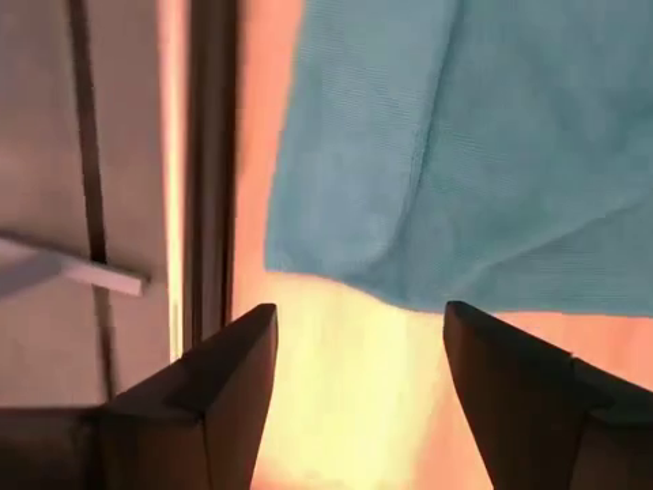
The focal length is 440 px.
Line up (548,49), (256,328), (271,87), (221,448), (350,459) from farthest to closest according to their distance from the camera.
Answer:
1. (350,459)
2. (271,87)
3. (548,49)
4. (256,328)
5. (221,448)

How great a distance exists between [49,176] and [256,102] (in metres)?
1.671

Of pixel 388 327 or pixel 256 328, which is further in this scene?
pixel 388 327

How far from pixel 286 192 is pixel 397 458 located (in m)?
0.167

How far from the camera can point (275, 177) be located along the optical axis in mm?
230

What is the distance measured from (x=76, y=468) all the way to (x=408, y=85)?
0.628 feet

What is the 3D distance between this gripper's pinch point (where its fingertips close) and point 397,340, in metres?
0.132

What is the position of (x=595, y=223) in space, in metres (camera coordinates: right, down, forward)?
(0.114, -0.009, 0.186)

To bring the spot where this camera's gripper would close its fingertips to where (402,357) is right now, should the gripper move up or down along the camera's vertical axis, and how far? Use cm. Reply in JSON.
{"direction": "down", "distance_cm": 4.0}

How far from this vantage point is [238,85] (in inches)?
8.67

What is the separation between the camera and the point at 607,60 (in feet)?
0.552

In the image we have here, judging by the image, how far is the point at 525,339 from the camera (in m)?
0.083

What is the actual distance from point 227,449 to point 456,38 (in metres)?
0.179

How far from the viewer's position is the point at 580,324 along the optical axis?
0.201m

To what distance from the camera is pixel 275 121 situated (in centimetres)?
22.1

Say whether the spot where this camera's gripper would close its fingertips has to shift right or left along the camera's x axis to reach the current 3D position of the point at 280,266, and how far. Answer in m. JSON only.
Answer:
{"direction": "left", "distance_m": 0.035}

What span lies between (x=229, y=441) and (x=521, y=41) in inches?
7.14

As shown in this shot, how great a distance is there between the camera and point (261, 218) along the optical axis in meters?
0.240

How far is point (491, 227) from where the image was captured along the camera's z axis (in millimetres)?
201

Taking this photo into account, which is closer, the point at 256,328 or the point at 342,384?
the point at 256,328

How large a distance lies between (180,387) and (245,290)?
196 millimetres

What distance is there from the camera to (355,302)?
0.776 feet

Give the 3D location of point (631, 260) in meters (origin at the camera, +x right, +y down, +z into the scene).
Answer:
(0.130, 0.007, 0.186)

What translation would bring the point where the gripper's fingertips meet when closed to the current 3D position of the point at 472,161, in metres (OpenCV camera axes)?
(0.055, -0.057, 0.086)

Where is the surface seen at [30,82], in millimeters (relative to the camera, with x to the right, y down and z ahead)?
(-1005, -552, 1486)

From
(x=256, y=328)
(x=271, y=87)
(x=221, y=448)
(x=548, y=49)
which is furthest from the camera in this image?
(x=271, y=87)

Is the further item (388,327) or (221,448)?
(388,327)
